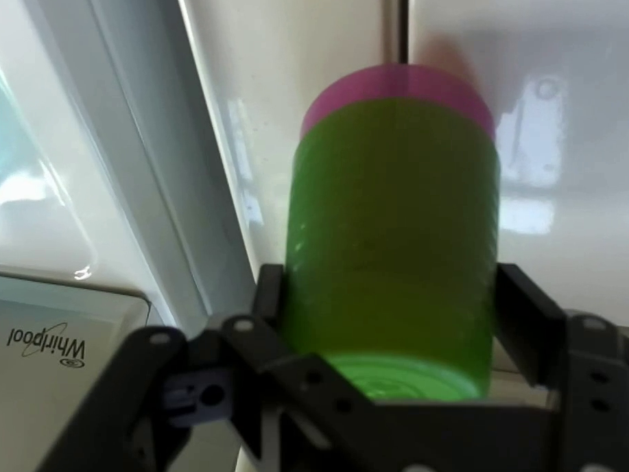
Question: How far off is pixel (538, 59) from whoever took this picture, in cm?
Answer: Roughly 18.1 centimeters from the viewpoint.

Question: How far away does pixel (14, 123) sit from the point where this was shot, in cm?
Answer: It's about 26.1 centimeters away.

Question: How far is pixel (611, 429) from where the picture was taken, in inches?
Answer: I'd estimate 3.2 inches.

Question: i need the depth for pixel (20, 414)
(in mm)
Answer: I'd say 317 millimeters.

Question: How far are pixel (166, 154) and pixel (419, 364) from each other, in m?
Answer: Looks like 0.240 meters.

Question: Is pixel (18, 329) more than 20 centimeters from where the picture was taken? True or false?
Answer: true

